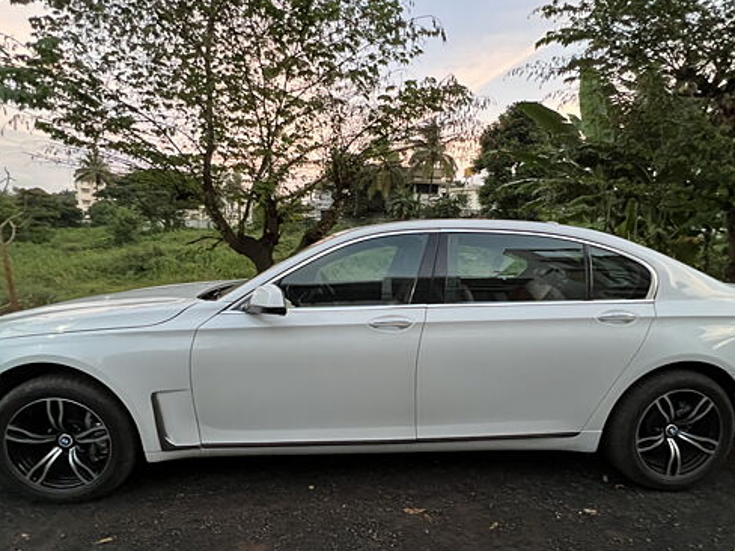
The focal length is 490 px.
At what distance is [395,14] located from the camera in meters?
6.97

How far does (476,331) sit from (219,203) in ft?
18.2

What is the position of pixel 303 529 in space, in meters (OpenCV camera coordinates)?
(-0.32, 1.26, 2.36)

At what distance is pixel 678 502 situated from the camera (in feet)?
8.32

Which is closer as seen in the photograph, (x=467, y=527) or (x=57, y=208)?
(x=467, y=527)

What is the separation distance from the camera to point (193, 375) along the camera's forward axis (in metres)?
2.53

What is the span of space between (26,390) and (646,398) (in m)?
3.31

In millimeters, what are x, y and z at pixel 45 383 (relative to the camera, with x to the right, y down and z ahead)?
(-1670, 566, 2551)

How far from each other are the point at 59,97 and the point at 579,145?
263 inches

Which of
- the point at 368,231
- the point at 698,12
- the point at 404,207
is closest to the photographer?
the point at 368,231

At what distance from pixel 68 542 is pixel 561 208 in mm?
7395

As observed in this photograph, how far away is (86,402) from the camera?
99.9 inches

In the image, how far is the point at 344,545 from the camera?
2.23 meters

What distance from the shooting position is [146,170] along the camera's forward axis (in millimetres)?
6724

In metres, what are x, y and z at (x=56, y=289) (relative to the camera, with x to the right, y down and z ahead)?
(-6.26, 0.31, 10.00)

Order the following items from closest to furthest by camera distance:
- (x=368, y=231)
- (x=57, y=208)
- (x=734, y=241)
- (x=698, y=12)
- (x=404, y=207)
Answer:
1. (x=368, y=231)
2. (x=698, y=12)
3. (x=734, y=241)
4. (x=57, y=208)
5. (x=404, y=207)

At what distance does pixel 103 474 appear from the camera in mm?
2589

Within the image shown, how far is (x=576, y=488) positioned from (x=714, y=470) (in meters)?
0.80

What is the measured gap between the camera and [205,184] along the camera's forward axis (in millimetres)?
6970

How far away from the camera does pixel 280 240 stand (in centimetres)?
854

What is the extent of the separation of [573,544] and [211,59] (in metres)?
6.44

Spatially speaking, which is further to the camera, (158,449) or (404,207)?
(404,207)

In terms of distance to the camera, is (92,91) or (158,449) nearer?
(158,449)
